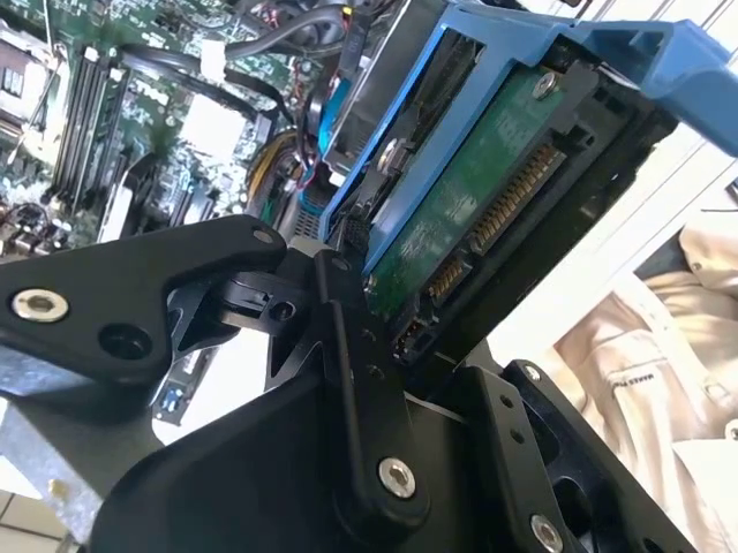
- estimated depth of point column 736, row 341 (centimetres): 65
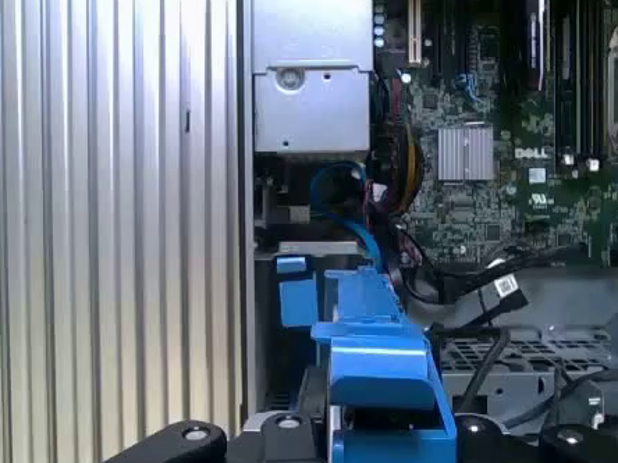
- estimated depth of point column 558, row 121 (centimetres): 43
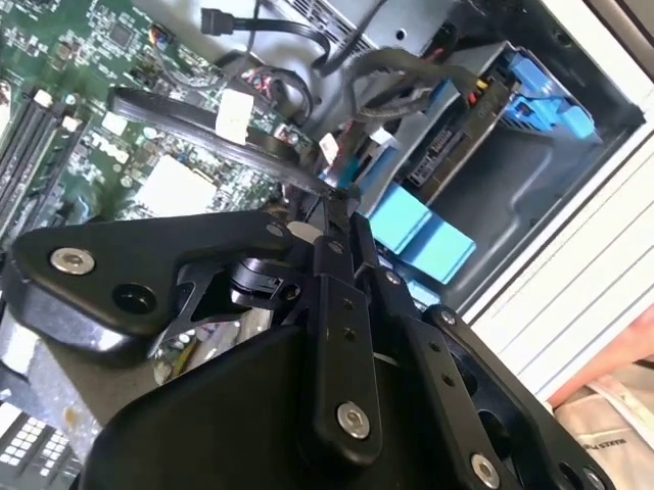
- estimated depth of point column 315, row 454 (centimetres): 6
